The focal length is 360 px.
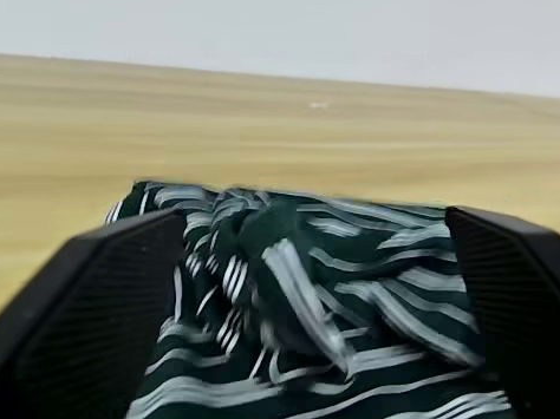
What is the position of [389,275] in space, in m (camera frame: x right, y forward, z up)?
(0.068, 0.221, -0.041)

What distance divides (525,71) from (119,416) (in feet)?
3.081

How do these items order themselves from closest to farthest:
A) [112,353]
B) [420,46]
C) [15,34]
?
[112,353]
[15,34]
[420,46]

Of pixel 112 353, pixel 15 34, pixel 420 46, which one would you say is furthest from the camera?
pixel 420 46

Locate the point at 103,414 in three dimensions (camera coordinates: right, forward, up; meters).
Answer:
(-0.031, 0.065, -0.036)

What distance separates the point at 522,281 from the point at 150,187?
0.240 m

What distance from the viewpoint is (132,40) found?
0.533 m

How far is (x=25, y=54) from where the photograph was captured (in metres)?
0.497

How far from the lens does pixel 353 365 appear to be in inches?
6.81

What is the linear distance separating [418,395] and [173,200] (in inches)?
7.28

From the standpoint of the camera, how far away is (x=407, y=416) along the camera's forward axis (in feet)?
0.536

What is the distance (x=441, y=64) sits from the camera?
698 mm

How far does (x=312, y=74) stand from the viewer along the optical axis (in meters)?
0.648

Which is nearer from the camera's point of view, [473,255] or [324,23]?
[473,255]

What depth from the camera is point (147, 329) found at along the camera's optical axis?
3.13 inches

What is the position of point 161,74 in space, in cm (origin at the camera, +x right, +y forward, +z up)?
(-17.8, 53.5, 20.2)

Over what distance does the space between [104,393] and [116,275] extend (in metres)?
0.021

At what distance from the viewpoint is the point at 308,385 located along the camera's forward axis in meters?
0.162

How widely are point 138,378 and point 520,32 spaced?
34.99 inches

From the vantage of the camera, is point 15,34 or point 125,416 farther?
point 15,34

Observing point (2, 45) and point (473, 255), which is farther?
point (2, 45)

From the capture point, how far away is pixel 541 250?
63mm
